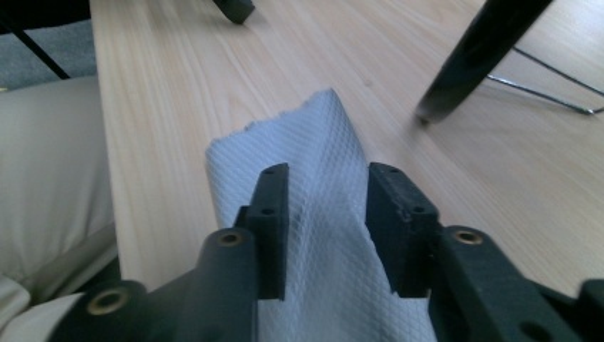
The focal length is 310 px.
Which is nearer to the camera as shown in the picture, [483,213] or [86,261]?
[483,213]

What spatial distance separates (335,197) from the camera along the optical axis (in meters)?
0.122

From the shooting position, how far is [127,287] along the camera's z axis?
0.190ft

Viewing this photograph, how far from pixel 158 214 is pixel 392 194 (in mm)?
107

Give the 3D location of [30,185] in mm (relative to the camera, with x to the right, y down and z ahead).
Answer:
(-235, 13, 267)

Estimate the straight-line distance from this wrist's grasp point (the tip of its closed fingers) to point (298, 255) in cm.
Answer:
2.6

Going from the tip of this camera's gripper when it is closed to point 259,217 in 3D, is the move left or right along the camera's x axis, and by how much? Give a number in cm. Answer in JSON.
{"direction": "left", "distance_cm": 1.8}

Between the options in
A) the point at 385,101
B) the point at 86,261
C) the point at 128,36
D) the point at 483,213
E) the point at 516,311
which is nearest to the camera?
the point at 516,311

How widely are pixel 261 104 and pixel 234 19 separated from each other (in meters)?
0.091

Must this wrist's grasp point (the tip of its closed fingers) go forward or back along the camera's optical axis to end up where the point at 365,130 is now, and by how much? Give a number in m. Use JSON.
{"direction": "forward", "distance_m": 0.056}

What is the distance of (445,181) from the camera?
0.484ft

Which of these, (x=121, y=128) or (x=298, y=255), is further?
(x=121, y=128)

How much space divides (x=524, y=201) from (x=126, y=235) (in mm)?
179

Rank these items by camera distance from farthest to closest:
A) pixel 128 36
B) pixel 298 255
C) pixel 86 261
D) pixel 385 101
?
pixel 86 261 > pixel 128 36 > pixel 385 101 > pixel 298 255

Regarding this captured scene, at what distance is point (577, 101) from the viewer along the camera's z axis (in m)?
0.177

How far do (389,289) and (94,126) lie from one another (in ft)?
1.023

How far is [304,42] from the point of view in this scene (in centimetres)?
21.7

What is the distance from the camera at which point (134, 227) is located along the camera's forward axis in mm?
137

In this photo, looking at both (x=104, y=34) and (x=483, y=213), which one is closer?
(x=483, y=213)

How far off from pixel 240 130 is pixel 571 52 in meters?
0.223

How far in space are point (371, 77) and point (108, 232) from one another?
28.9 cm

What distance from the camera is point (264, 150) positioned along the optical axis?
15.6 cm

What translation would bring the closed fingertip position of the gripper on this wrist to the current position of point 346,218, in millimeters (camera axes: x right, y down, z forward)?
(8, 11, 1)

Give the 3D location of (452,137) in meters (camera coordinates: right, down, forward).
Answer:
(0.080, -0.018, 0.163)

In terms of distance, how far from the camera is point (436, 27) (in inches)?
8.84

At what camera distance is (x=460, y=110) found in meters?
0.175

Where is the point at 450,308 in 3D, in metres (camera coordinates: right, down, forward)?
(0.031, 0.029, 0.064)
